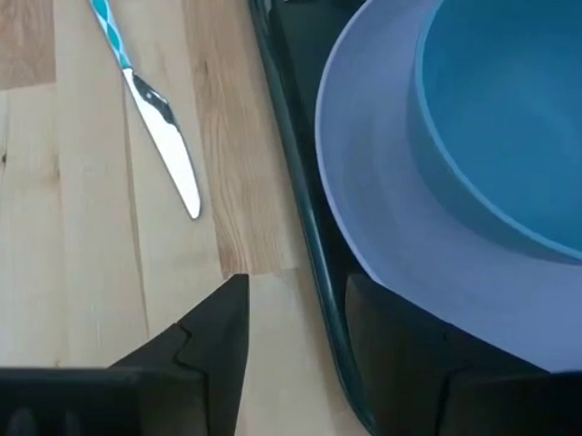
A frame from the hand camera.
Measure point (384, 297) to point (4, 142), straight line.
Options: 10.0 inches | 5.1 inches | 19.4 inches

10.0 inches

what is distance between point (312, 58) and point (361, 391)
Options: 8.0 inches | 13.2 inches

8.0 inches

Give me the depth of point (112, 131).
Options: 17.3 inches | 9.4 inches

9.4 inches

